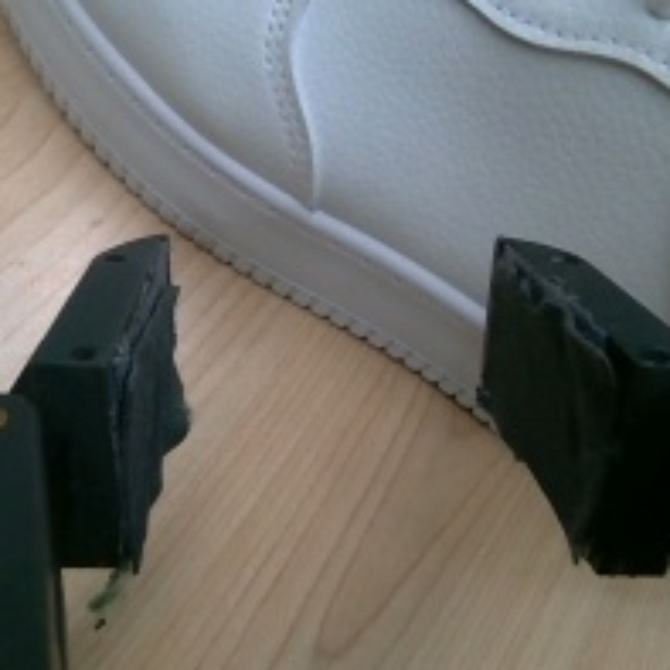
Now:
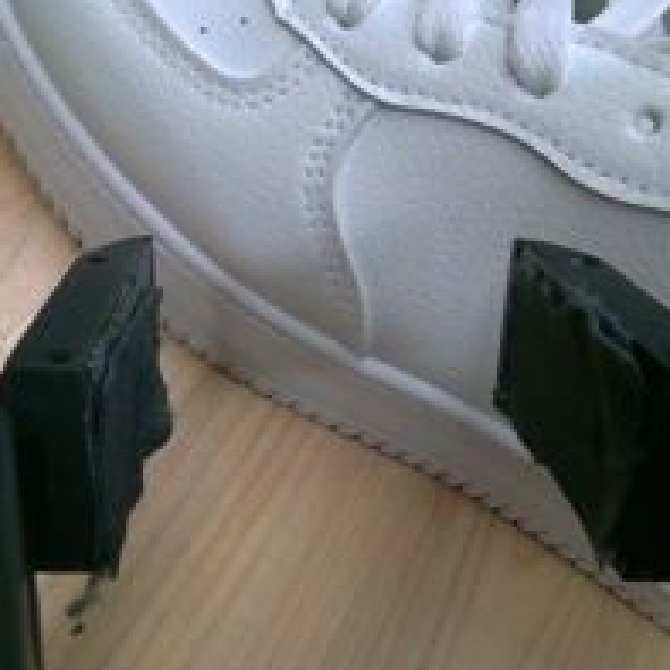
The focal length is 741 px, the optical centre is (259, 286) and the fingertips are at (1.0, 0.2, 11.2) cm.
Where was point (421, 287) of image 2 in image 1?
[365, 137]
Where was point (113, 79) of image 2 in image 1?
out of view
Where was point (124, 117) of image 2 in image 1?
out of view
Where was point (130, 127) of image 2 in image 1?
out of view
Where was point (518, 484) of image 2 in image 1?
[453, 350]
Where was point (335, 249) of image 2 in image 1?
[290, 100]
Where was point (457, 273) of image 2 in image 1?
[398, 124]
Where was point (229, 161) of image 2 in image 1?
[200, 17]
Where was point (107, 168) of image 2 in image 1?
[91, 30]
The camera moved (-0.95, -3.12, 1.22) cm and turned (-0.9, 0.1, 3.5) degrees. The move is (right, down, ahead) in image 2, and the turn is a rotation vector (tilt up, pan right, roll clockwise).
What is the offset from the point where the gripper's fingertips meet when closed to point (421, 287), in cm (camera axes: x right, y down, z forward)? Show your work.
Match in image 1: (365, 137)
Lens distortion: small
Corrected for the turn = (365, 137) rotated by (0.9, -0.1, -3.5) degrees = (354, 119)
Disparity in y = 119 − 287 = -168 px
Pixels from centre = 119 − 286 = -167 px
Depth = (focal length × move down − pixels from centre × move ahead) ÷ disparity = (741 × (-3.12) − (-167) × 1.22) ÷ (-168) = (-2311.92 − (-203.74)) ÷ (-168) = -2108.18 ÷ (-168) = 12.5 cm
Right of the camera = (x − centre x) × depth ÷ focal length = (421 − 259) × 12.5 ÷ 741 = 2.7 cm
Down from the camera = (y − centre y) × depth ÷ focal length = (287 − 286) × 12.5 ÷ 741 = 0.0 cm
From the fingertips = (right, down, depth) − fingertips = (2.7, 0.0, 12.5) − (1.0, 0.2, 11.2) = (1.7, -0.2, 1.3) cm
If I closed now, would that point be between the fingertips? maybe
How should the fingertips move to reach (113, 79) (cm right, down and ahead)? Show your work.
Match in image 1: out of view, so can't triangulate
Estimated depth ≈ 13.4 cm
Right of the camera = (x − centre x) × depth ÷ focal length = (113 − 259) × 13.4 ÷ 741 = -2.6 cm
Down from the camera = (y − centre y) × depth ÷ focal length = (79 − 286) × 13.4 ÷ 741 = -3.7 cm
From the fingertips = (right, down, depth) − fingertips = (-2.6, -3.7, 13.4) − (1.0, 0.2, 11.2) = (-3.6, -3.9, 2.2) cm
If I closed now, would that point be between the fingertips? no
